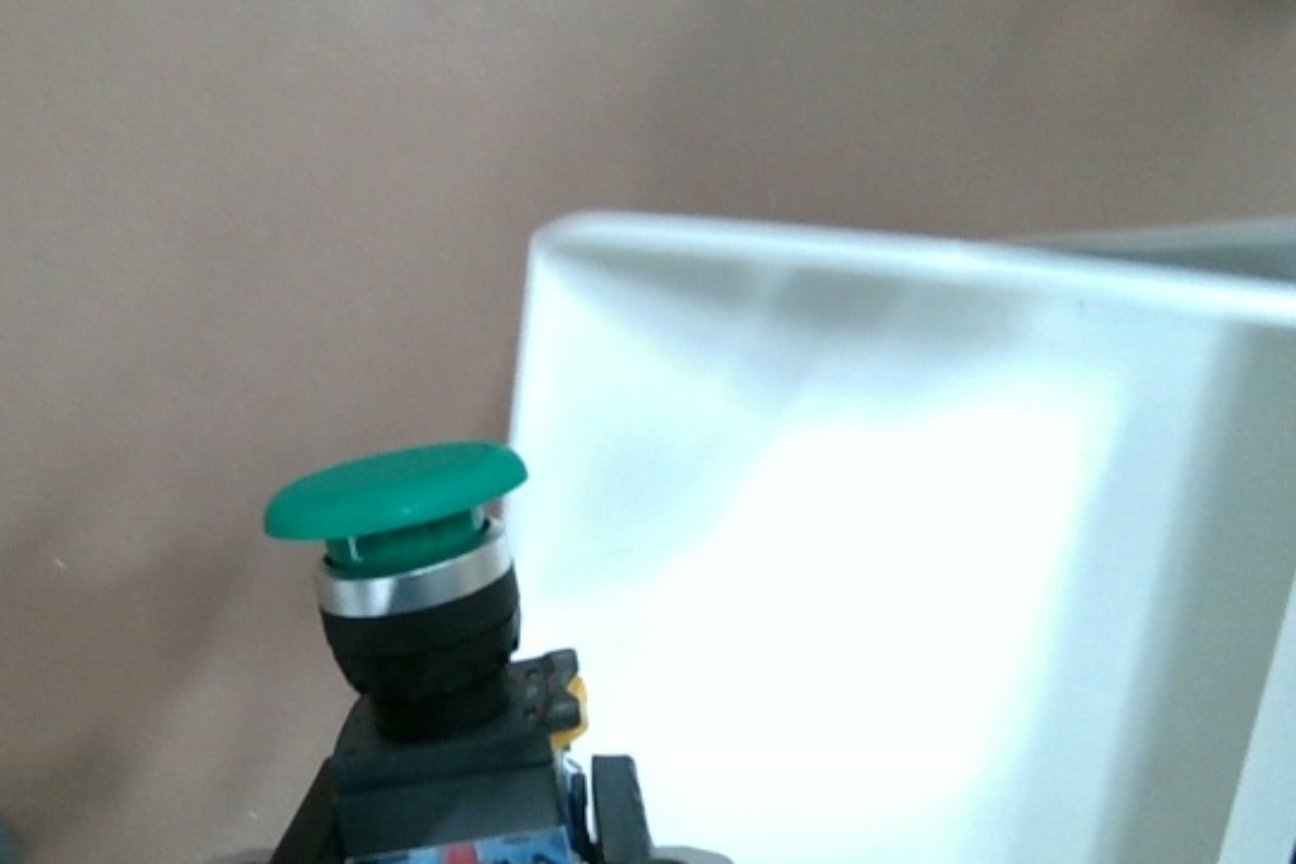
I need the length of the green cap seen at x=392, y=511. (in cm) A rough figure will do.
4
